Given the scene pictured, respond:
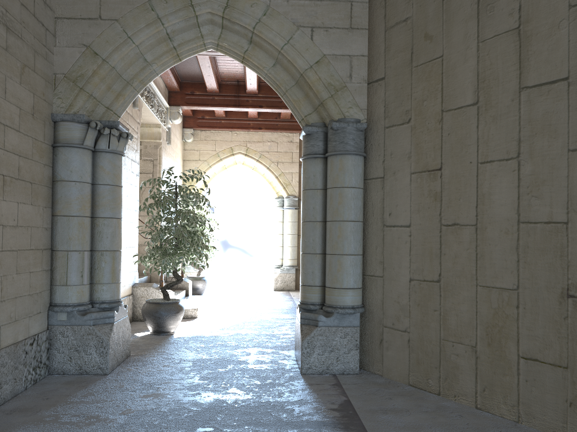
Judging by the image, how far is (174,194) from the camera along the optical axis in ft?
16.0

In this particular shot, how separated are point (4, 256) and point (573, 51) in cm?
307

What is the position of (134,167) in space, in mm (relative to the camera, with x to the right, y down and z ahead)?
(-1712, -800, 5546)

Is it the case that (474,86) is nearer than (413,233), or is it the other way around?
(474,86)

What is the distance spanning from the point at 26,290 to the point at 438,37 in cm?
291

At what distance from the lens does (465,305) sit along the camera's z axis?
283 centimetres

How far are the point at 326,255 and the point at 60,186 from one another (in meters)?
1.85

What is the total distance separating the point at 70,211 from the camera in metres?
3.31

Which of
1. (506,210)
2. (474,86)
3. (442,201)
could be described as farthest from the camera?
(442,201)

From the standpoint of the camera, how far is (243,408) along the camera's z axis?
2.70 meters

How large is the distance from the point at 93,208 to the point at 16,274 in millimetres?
771

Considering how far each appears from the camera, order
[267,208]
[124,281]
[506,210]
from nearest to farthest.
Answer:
1. [506,210]
2. [124,281]
3. [267,208]

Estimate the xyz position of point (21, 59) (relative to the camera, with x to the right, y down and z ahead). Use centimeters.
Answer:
(-154, -104, 288)

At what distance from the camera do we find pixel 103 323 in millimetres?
3387

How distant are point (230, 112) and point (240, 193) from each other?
239 cm

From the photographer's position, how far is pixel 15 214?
2843 mm

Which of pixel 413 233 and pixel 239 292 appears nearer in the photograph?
pixel 413 233

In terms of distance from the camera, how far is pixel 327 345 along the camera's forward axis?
341 cm

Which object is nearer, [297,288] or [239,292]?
[239,292]

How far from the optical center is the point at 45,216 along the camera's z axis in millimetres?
3252

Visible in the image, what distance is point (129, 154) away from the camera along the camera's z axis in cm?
534

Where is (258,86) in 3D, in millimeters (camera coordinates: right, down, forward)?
(-451, -2325, 7605)

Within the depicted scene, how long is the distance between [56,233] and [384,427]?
2385 mm
